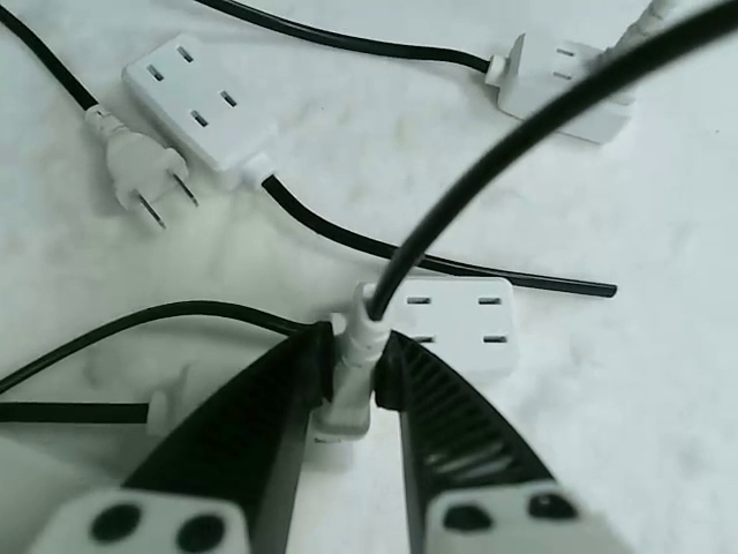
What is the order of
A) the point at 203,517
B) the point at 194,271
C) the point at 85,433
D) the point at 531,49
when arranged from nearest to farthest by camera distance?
the point at 203,517 → the point at 85,433 → the point at 194,271 → the point at 531,49

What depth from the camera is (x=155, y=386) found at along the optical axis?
0.511 ft

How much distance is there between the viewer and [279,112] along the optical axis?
0.20 metres

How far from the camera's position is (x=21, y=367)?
0.493 feet

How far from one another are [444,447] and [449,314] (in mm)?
67

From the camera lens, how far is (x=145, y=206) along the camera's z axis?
0.17 meters

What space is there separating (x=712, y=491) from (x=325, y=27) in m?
0.22

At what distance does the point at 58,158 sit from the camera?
6.93 inches

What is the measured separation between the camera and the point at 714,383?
0.604 ft

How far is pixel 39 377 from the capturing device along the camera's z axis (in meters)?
0.15

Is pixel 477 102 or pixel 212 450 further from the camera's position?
pixel 477 102

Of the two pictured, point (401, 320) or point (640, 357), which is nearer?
point (401, 320)

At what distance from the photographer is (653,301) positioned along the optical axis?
0.628ft

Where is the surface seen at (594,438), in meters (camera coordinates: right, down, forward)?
(0.070, 0.052, 0.171)

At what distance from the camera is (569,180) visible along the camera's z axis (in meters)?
0.20

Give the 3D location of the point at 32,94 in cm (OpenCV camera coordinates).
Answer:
(-12.3, -6.5, 18.3)

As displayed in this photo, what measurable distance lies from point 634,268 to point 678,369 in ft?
0.13

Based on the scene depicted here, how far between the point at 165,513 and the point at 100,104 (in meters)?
0.16

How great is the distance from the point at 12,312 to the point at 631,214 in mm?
216

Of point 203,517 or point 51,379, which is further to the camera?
point 51,379

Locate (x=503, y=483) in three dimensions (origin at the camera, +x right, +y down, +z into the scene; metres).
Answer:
(0.019, 0.033, 0.083)

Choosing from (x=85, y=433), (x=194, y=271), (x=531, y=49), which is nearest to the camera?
(x=85, y=433)

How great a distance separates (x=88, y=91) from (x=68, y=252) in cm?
6.1
